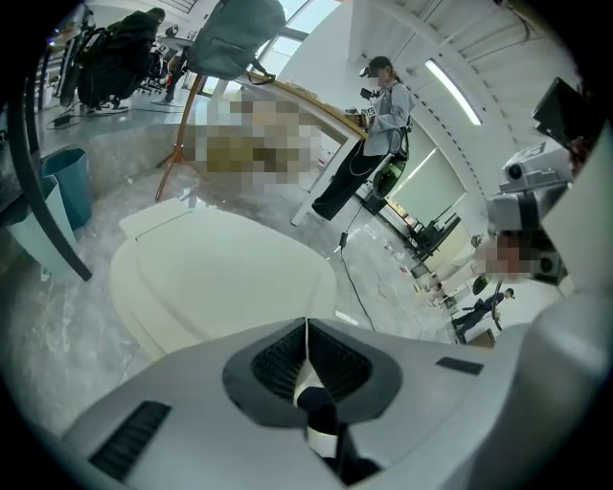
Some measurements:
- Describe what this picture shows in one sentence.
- A wide-angle view over a grey gripper shows a bright indoor workspace with a pale, rounded flat object in front, a person in a cap standing by a table, and other people and equipment in the background.
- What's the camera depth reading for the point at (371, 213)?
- 308.1 cm
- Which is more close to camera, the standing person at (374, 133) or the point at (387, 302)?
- The standing person at (374, 133)
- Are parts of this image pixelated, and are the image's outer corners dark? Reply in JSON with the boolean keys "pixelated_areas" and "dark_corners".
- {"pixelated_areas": true, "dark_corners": true}
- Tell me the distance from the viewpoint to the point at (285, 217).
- 109.4 cm
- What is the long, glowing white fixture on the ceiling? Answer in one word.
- Light
